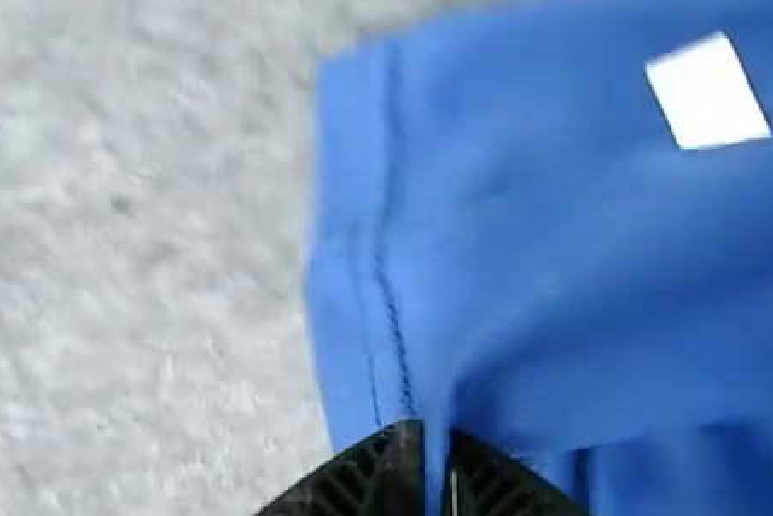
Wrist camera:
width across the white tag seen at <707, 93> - 2 centimetres
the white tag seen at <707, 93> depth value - 16 centimetres
